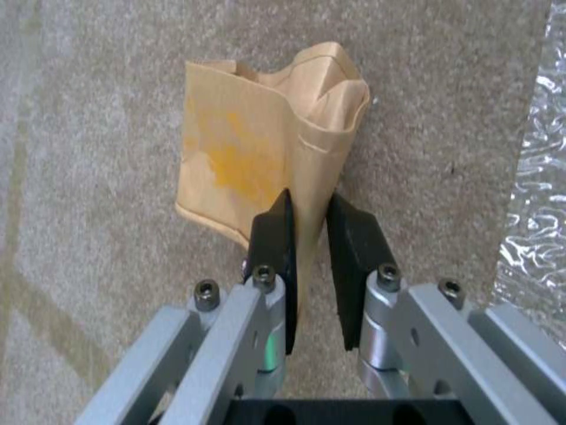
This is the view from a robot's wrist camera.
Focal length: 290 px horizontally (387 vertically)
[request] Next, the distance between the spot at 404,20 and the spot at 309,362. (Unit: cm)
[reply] 17.0
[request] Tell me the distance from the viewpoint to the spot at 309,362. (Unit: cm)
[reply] 19.1
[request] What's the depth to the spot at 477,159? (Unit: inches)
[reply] 6.0
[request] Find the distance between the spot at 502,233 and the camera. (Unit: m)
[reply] 0.147
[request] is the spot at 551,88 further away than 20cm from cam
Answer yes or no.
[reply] No.
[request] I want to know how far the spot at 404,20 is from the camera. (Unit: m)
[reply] 0.171
